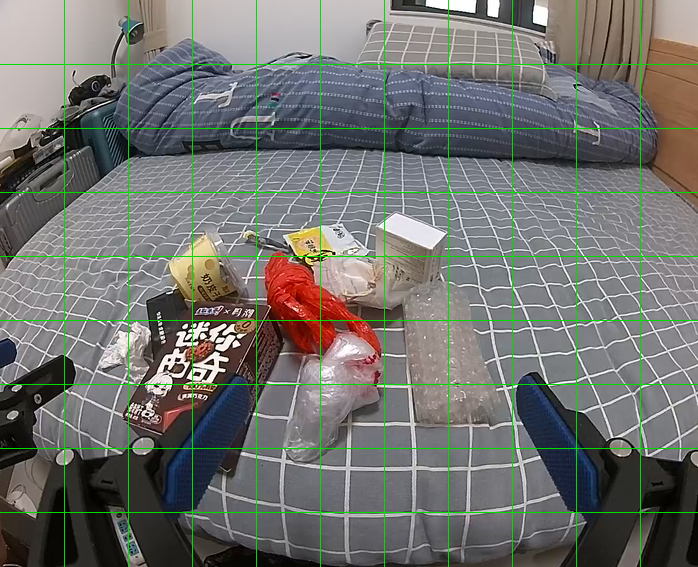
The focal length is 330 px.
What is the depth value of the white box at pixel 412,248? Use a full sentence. From where the picture was taken, the white box at pixel 412,248 is about 13 in away.
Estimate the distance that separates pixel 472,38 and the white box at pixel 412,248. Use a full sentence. Measured in 3D, the distance from pixel 472,38 to the white box at pixel 412,248 is 39 in.
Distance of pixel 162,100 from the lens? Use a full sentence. From where the picture was taken, pixel 162,100 is about 34 in away.
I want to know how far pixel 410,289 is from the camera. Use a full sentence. Pixel 410,289 is at a depth of 14 in.
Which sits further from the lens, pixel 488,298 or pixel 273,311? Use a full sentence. For pixel 273,311 versus pixel 488,298, the deeper object is pixel 488,298.
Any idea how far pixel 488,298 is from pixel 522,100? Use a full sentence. Going straight from pixel 488,298 to pixel 522,100 covers 27 in.
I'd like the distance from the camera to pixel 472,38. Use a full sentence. Relative to the camera, pixel 472,38 sits at a depth of 32 in.
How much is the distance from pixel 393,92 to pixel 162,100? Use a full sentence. The distance of pixel 393,92 from pixel 162,100 is about 30 in.
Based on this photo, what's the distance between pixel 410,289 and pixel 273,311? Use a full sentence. Measured point to point, pixel 410,289 and pixel 273,311 are 6 in apart.
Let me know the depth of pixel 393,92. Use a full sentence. In camera coordinates, pixel 393,92 has a depth of 29 in.
